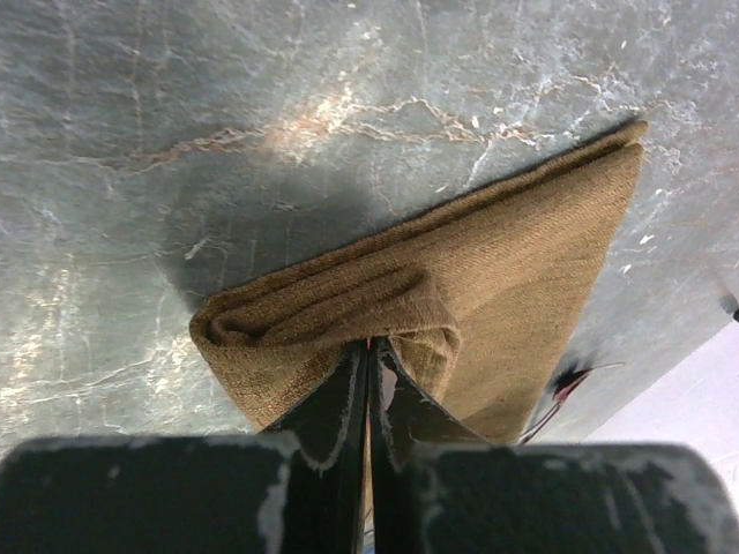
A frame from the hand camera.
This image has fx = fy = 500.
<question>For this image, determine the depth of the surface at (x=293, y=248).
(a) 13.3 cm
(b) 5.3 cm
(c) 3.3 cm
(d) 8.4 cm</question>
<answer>a</answer>
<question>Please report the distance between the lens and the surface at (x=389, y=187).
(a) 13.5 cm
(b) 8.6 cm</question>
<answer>a</answer>
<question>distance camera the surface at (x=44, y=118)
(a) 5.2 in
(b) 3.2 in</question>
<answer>b</answer>
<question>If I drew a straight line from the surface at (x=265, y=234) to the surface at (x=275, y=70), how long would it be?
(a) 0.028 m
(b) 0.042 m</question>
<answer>b</answer>
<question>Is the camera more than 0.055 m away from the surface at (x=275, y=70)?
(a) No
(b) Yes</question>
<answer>b</answer>
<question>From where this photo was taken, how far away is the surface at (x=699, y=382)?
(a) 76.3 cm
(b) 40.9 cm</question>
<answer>a</answer>
